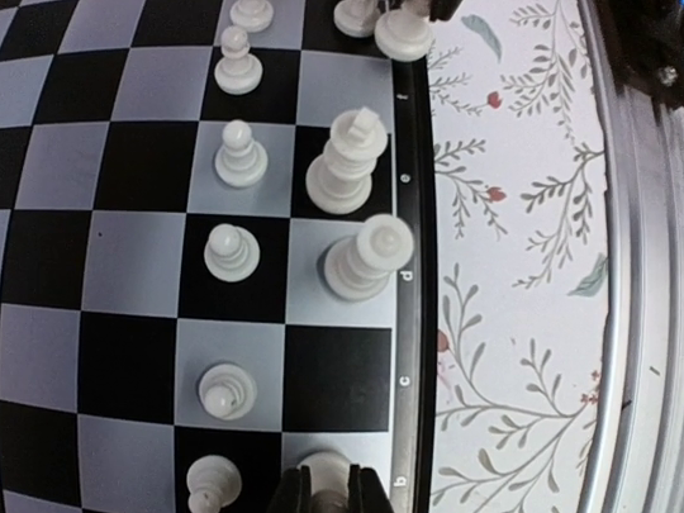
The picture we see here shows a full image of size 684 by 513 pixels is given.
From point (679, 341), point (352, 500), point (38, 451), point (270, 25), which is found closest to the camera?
point (352, 500)

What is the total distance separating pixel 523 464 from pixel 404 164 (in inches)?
4.67

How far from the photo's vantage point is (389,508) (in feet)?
0.23

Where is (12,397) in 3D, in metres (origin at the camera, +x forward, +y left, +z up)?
(0.104, 0.104, -0.044)

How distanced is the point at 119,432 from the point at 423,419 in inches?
3.61

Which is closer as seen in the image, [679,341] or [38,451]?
[38,451]

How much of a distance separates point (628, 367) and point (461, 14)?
17.7 cm

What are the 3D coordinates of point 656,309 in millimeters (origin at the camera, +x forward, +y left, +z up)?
(162, -145, -23)

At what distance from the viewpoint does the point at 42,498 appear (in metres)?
0.10

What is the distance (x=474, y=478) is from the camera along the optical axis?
5.42 inches

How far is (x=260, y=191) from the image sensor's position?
0.13 m

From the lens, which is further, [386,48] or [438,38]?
[438,38]

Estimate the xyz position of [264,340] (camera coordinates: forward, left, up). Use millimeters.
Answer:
(120, 22, -24)

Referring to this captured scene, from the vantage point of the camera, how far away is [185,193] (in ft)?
0.41

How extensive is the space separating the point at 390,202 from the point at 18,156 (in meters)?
0.13

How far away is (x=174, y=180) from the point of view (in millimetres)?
125

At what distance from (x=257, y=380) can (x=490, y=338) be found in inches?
3.30

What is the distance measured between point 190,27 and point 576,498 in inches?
9.40

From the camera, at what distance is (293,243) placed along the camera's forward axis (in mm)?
127

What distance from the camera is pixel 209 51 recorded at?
0.446ft

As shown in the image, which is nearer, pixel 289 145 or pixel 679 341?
pixel 289 145

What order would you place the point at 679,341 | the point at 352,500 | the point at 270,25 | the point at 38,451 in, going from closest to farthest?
1. the point at 352,500
2. the point at 38,451
3. the point at 270,25
4. the point at 679,341

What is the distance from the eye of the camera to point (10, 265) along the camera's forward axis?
0.11 meters
